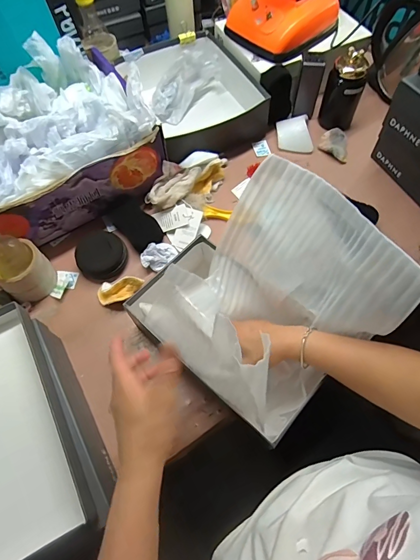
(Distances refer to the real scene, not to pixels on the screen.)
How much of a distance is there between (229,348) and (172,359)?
4.06 inches

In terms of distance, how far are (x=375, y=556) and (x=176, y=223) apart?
22.22 inches

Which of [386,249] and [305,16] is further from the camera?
[305,16]

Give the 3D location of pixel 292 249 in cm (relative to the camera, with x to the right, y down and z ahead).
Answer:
(11.8, -4.4, 50.2)

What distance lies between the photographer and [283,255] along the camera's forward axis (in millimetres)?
510

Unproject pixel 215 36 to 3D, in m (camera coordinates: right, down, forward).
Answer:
(0.014, -0.582, 0.836)

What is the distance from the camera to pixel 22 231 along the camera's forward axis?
63.1cm

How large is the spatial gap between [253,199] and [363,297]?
0.20m

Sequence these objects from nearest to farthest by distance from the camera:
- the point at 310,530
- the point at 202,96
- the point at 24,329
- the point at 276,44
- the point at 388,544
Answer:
the point at 388,544 → the point at 310,530 → the point at 24,329 → the point at 276,44 → the point at 202,96

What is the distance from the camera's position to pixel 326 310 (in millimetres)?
464

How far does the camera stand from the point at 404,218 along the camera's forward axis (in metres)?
0.70

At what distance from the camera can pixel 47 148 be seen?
62.6 cm

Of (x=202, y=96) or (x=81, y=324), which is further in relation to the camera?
(x=202, y=96)

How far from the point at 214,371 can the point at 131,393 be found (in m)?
0.15

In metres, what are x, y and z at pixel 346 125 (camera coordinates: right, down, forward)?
(0.306, -0.346, 0.783)

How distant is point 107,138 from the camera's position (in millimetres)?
585

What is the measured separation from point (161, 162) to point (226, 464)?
0.54m

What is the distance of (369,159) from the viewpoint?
758 millimetres

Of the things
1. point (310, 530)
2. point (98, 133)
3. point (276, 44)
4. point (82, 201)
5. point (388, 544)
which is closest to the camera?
point (388, 544)

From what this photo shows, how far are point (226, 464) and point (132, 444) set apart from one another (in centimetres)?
21.6

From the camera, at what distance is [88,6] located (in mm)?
779

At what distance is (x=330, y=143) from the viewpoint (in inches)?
29.99

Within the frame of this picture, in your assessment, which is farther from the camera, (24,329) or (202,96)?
(202,96)
